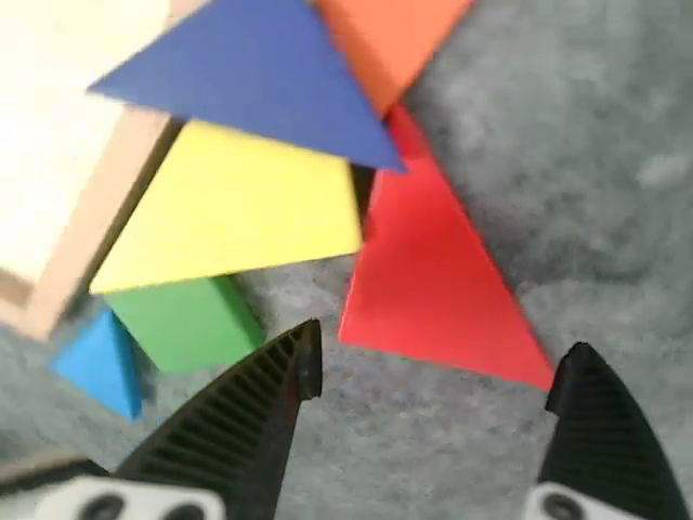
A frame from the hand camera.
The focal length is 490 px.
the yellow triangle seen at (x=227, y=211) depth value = 122 millimeters
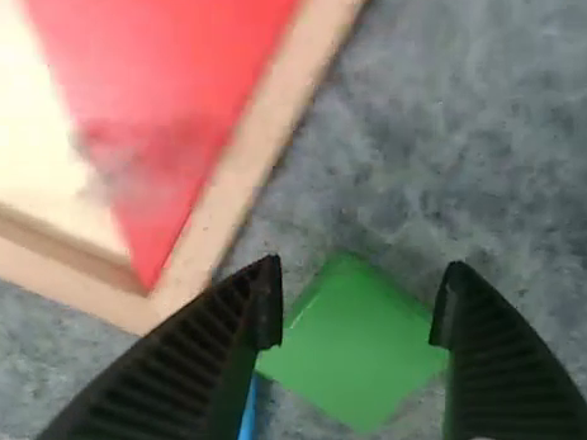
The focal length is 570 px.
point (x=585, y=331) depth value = 144 millimeters
